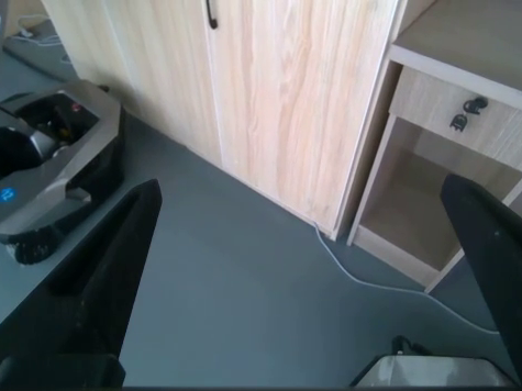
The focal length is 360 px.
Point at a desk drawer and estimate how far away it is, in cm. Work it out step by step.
Location: (506, 133)
Edge pixels: (471, 149), (491, 99)
Apparent size = √((491 − 471)² + (149 − 99)²) = 54 px
Physical size ≈ 10.3 cm
Distance = focal length × physical size / apparent size = 360 × 10.3 / 54 = 68.7 cm
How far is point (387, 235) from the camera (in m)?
1.09
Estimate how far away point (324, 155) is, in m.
0.93
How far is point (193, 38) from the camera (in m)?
0.94
